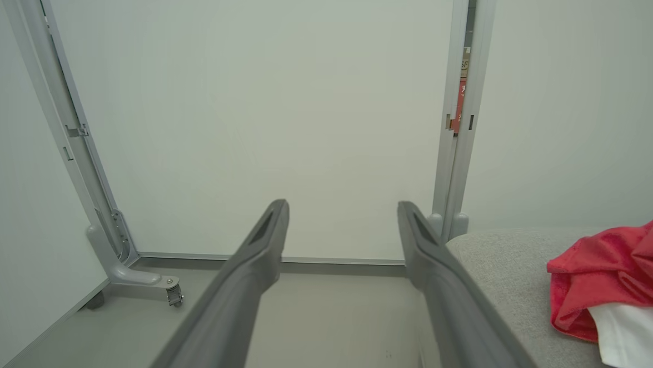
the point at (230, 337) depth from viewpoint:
63 millimeters
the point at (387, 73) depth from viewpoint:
627 millimeters
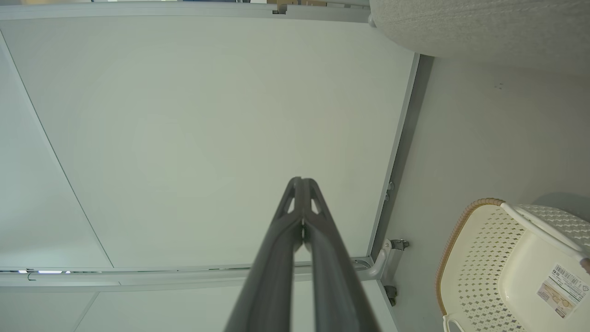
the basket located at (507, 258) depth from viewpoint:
431 millimeters
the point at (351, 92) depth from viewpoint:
708 millimeters
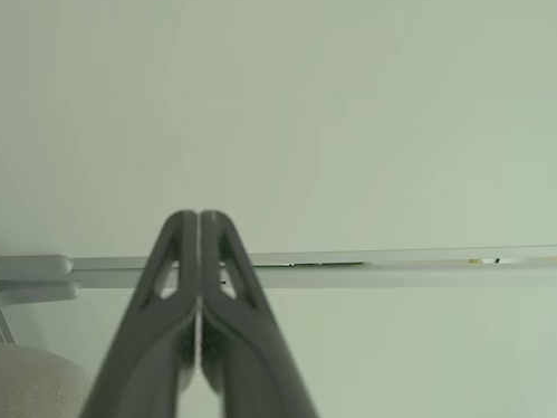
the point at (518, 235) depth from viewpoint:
934 millimeters
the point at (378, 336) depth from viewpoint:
1064 millimeters
